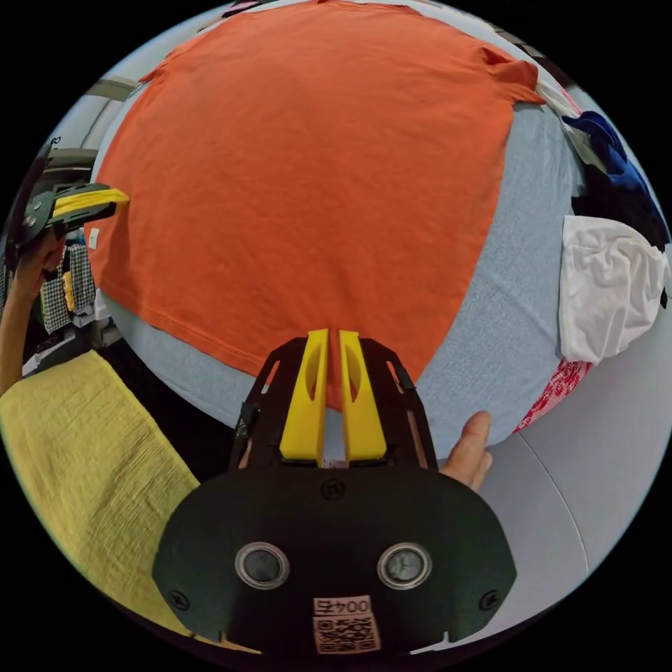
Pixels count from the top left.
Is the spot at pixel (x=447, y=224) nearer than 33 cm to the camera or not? yes
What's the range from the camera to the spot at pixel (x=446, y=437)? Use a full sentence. In this image, the depth of the spot at pixel (x=446, y=437) is roughly 31.0 cm.
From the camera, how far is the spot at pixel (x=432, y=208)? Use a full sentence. The image puts the spot at pixel (x=432, y=208) at a depth of 17.8 cm.
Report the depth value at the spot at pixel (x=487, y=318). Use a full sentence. By my estimate, the spot at pixel (x=487, y=318) is 22.7 cm from the camera.
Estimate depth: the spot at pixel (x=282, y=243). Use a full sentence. The estimated depth of the spot at pixel (x=282, y=243) from the camera is 20.4 cm.
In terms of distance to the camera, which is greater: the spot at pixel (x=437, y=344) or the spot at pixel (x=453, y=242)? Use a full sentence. In terms of distance to the camera, between the spot at pixel (x=437, y=344) and the spot at pixel (x=453, y=242) the larger belongs to the spot at pixel (x=437, y=344).
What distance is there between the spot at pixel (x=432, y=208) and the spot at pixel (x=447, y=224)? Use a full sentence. As the crow flies, the spot at pixel (x=432, y=208) to the spot at pixel (x=447, y=224) is 2.6 cm.
